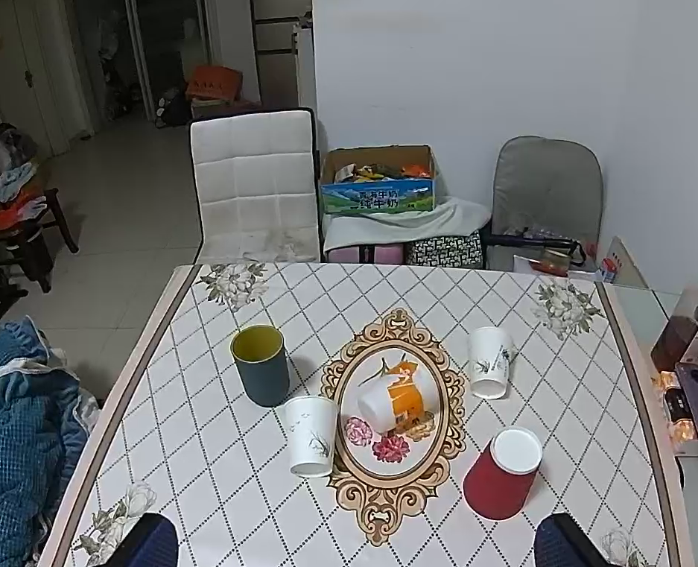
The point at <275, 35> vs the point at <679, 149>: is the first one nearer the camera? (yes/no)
No

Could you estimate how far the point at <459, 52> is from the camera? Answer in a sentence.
The scene depth at the point at <459, 52> is 1.29 m.

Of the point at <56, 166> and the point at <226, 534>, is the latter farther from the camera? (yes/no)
No

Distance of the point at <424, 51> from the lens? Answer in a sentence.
The point at <424, 51> is at a depth of 1.30 m.

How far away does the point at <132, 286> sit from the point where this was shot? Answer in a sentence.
Seen from the camera, the point at <132, 286> lies at a depth of 2.11 m.

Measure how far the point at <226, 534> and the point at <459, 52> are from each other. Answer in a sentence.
Between the point at <226, 534> and the point at <459, 52>, the distance is 1.41 m.

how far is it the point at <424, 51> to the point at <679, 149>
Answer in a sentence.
The 3D distance between the point at <424, 51> and the point at <679, 149> comes to 0.79 m.

